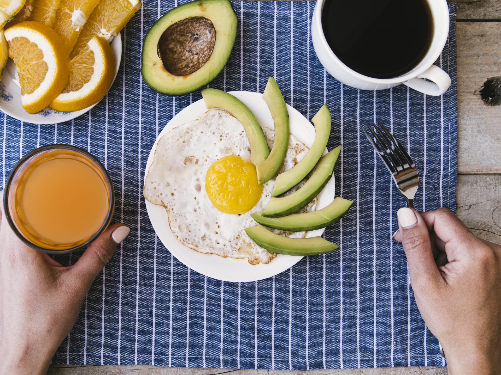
What's the depth to the white bowl with blue pattern in centimetres?
41.7
distance from camera to the fried egg in centimetres?
39.6
Tell me how far into the scene the blue striped placemat sits, measured from the camera. [centimetres]
43.1
